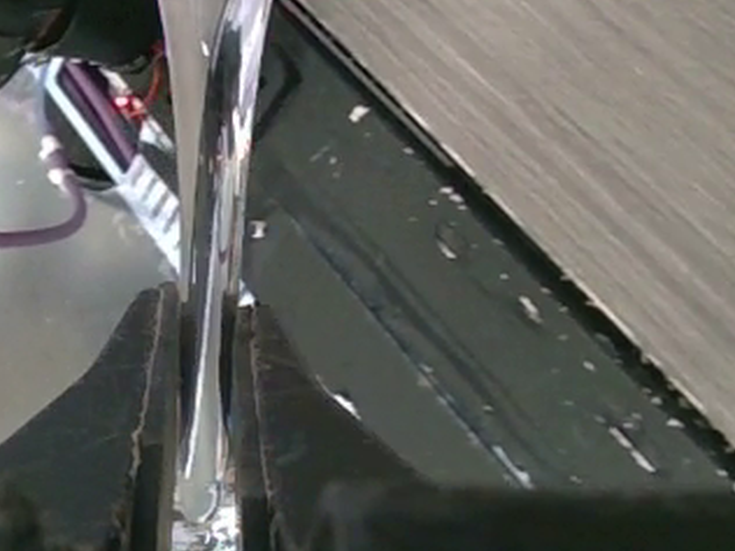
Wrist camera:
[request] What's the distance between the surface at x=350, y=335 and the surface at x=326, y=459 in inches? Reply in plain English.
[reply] Straight line: 13.1 in.
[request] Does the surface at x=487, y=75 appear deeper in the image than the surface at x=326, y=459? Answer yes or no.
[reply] Yes.
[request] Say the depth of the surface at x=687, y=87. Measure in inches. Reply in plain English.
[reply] 13.5 in or so.
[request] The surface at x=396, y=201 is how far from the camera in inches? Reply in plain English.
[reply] Maybe 16.0 in.
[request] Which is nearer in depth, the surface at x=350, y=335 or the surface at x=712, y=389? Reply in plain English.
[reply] The surface at x=712, y=389 is closer.
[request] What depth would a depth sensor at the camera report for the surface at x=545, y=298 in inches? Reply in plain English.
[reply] Close to 14.7 in.
